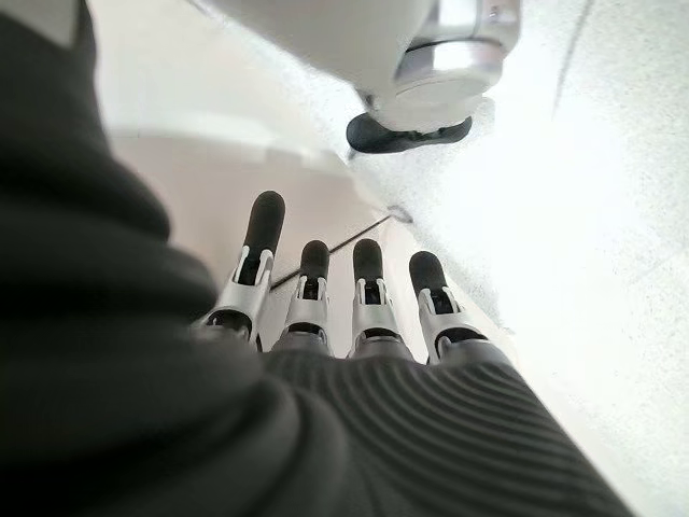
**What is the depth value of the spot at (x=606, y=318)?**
452 mm

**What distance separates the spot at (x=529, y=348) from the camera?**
488 mm

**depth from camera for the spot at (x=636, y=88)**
386 mm

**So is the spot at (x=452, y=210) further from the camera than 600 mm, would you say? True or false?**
False

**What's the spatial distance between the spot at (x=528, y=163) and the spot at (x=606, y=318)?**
250 mm

